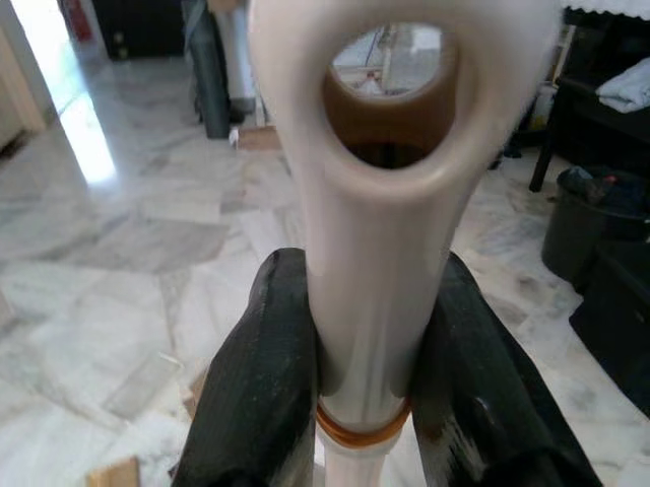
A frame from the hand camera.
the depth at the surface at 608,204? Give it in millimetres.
I'd estimate 1064 mm.
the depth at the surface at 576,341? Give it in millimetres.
I'd estimate 1019 mm.
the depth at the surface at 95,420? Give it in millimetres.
I'd estimate 864 mm.
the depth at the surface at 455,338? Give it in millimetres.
I'd estimate 65 mm.
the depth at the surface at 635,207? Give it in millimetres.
I'd estimate 1049 mm.
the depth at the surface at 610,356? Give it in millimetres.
I'd estimate 927 mm.
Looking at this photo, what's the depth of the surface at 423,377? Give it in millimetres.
Roughly 74 mm from the viewpoint.
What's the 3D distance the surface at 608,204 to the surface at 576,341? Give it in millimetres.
My estimate is 364 mm.
